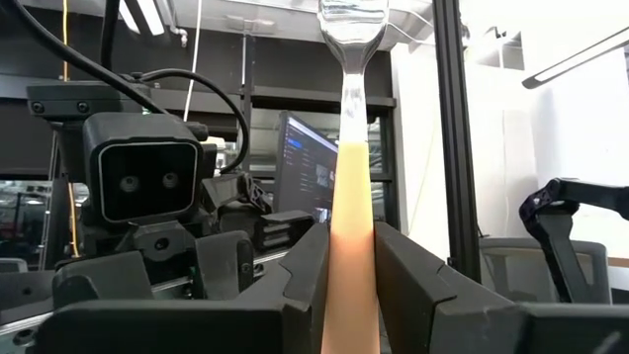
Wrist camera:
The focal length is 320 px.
> Give me the depth of the spot at pixel (313, 336). I need it in cm.
Around 6 cm
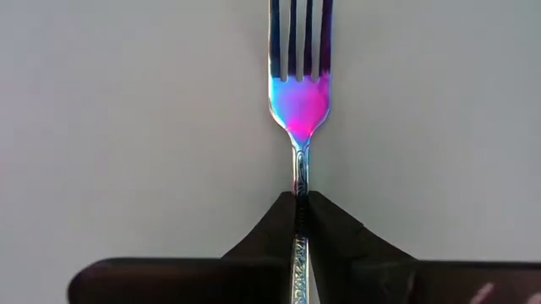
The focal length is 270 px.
> Give me the depth of the spot at pixel (234, 57). I need it in cm.
Around 11 cm
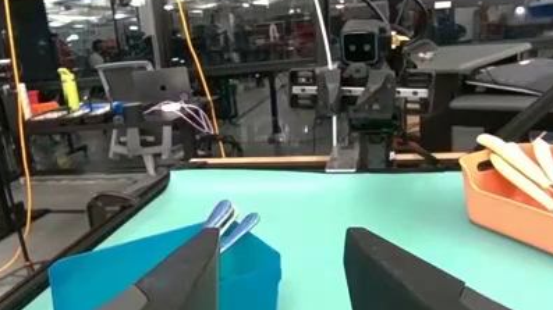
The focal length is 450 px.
> Give me the depth of the spot at pixel (91, 300). I need it in cm.
Around 42 cm
